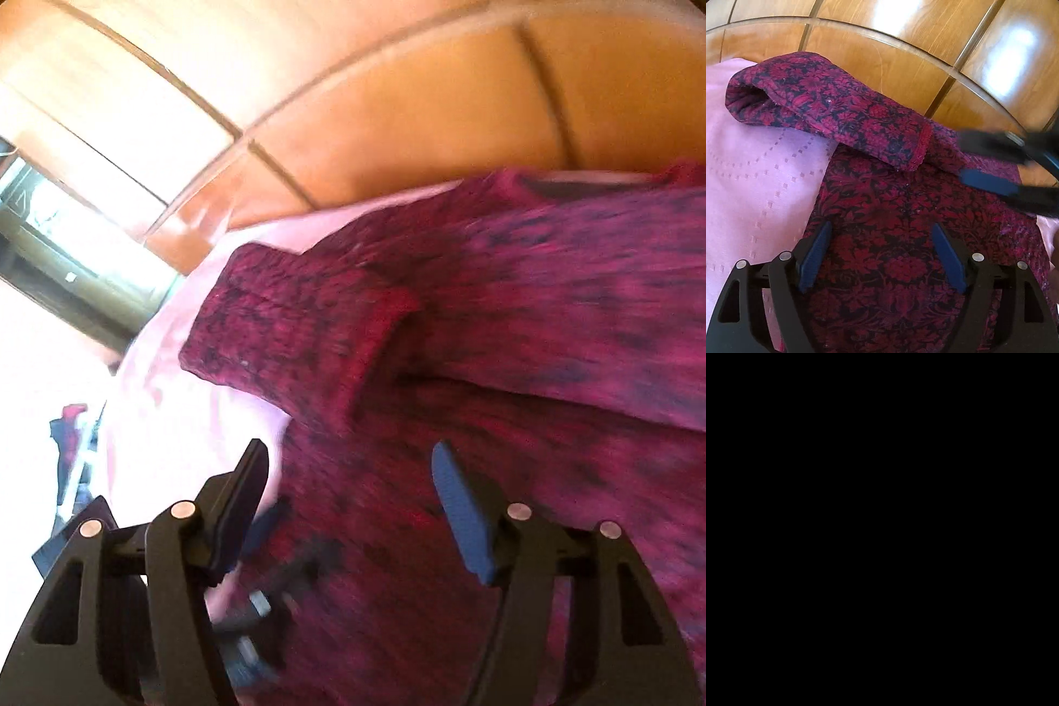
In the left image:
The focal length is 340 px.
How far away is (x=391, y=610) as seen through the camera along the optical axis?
12.6cm

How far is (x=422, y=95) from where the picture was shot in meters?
0.253

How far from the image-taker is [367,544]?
0.154m

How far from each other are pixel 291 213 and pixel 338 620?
0.552 meters

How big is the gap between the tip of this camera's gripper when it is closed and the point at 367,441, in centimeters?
6.1

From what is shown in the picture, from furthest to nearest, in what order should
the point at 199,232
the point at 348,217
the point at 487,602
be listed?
the point at 199,232 > the point at 348,217 > the point at 487,602

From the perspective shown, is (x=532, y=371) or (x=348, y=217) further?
(x=348, y=217)

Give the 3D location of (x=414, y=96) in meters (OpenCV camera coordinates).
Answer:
(0.063, -0.254, 0.258)

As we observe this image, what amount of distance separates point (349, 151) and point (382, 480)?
0.370m

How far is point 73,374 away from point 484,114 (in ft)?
8.831

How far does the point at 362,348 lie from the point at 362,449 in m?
0.058

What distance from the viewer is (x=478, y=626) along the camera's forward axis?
0.330ft

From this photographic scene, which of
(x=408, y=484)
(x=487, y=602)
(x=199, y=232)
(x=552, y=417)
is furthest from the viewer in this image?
(x=199, y=232)

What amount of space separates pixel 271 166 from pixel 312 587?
0.499 metres

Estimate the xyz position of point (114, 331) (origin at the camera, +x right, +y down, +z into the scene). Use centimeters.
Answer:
(-250.9, -24.8, 290.0)

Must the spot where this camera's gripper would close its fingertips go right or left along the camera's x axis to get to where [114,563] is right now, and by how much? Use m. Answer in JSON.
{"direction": "left", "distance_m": 0.055}

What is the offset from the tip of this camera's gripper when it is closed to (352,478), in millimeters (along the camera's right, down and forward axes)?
(1, 32, 54)

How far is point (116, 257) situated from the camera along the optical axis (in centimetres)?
274.4

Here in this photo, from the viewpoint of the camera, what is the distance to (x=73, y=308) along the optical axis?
2.538 m

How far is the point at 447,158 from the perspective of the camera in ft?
1.045

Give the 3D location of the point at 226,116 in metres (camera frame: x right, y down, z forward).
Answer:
(-0.168, -0.321, 0.346)

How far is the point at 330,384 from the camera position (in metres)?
0.188

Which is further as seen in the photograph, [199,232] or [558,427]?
[199,232]

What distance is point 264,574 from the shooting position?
18.3 cm

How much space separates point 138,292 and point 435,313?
3.761 meters

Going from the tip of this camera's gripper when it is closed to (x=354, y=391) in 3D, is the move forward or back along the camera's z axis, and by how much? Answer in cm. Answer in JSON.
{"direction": "forward", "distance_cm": 5.4}
